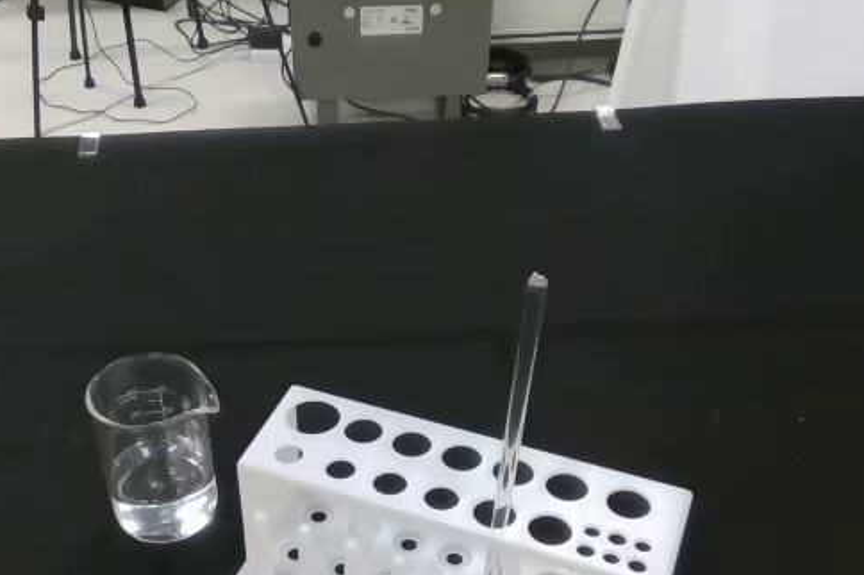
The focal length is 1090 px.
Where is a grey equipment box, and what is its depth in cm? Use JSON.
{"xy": [388, 24], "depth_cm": 244.8}
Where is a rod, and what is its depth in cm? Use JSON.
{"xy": [536, 286], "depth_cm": 43.0}
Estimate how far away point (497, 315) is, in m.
0.828
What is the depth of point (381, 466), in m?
0.581
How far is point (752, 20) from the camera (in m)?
1.627
